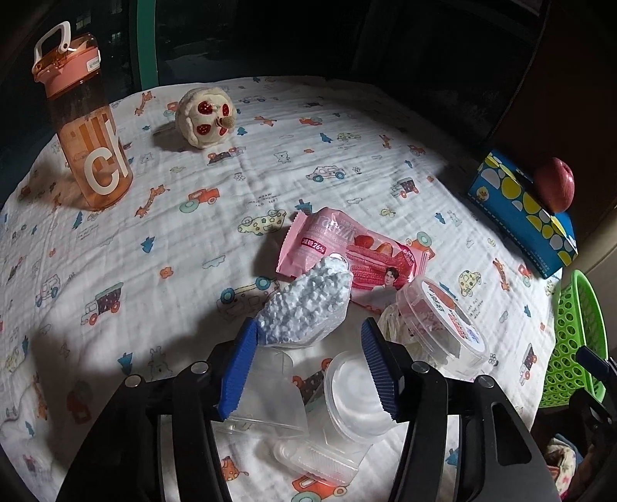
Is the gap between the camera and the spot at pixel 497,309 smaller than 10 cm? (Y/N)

N

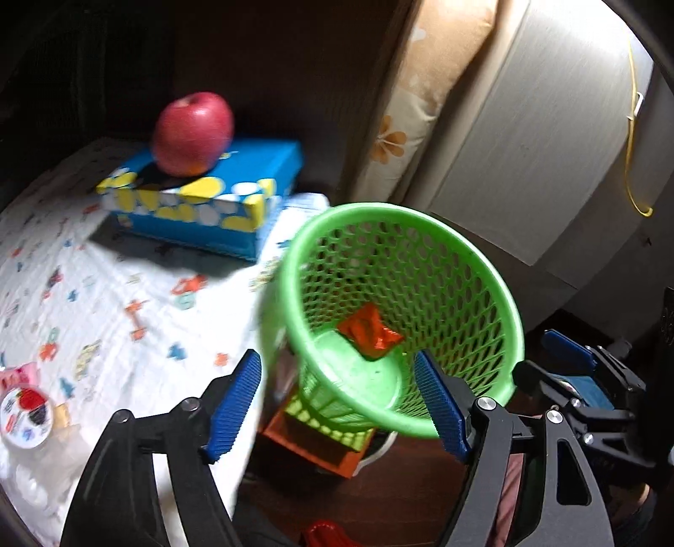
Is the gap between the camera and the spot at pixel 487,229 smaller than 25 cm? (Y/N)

N

